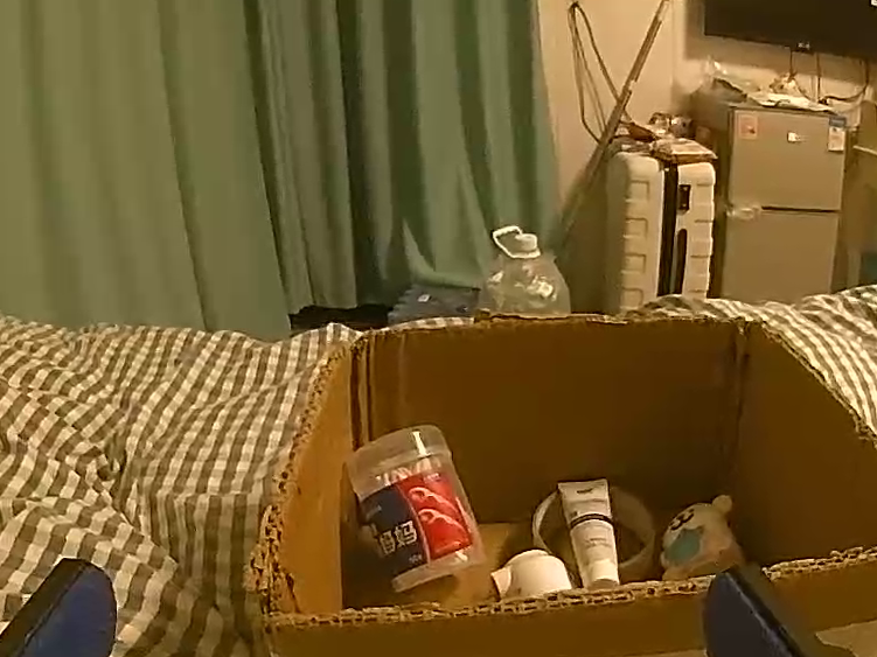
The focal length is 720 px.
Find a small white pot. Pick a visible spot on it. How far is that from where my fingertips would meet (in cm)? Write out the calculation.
Where the fingertips would meet: pixel (407, 552), depth ~ 13.1 cm
Small white pot: pixel (533, 572), depth ~ 38.3 cm
Forward = object depth - fingertip depth = 38.3 - 13.1 = 25.2 cm
Right of the fingertips ~ 6.9 cm
Down from the fingertips ~ 8.0 cm
Total distance = sqrt(forward**2 + right**2 + down**2) = sqrt(25.2**2 + 6.9**2 + 8.0**2) = 27.3 cm
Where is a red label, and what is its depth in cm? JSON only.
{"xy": [424, 503], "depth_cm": 39.7}
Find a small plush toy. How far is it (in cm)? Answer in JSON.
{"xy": [696, 537], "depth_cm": 38.7}
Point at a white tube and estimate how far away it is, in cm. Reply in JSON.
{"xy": [591, 531], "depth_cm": 40.1}
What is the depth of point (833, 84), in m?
2.020
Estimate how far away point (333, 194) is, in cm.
239.4
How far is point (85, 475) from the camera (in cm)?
48.7
